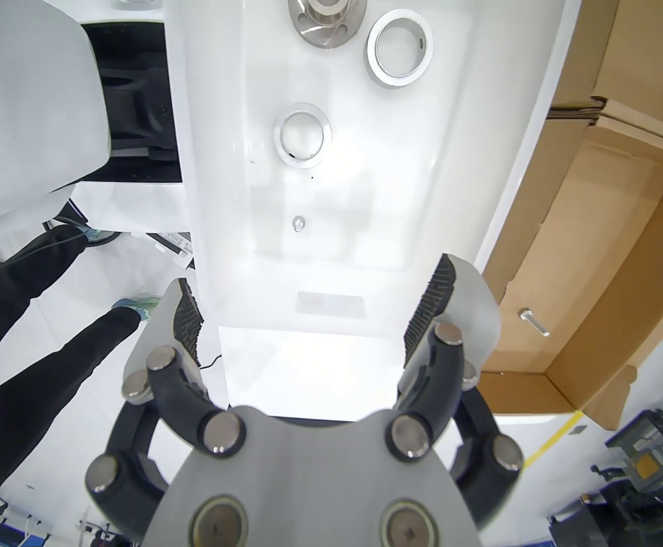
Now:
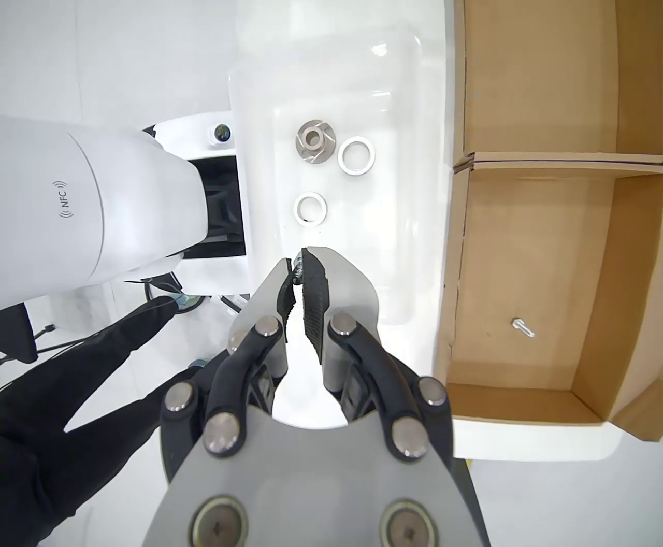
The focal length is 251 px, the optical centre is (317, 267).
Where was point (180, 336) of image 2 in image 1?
[95, 272]
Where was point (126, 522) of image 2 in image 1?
[62, 453]
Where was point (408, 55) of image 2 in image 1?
out of view
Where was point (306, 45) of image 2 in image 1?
out of view
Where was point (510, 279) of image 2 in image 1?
[540, 268]
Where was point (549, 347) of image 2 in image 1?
[546, 337]
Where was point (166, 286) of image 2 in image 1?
[64, 220]
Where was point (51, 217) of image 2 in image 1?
out of view
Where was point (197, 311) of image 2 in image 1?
[115, 245]
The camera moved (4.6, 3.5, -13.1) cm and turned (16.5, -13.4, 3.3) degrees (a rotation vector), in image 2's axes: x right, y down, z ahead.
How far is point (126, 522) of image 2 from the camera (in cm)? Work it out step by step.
Match in image 1: (62, 453)
Lens distortion: too large to triangulate
Depth by eye ≈ 192.4 cm
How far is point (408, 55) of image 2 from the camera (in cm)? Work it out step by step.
Match in image 1: out of view, so can't triangulate
Depth by eye ≈ 29.4 cm
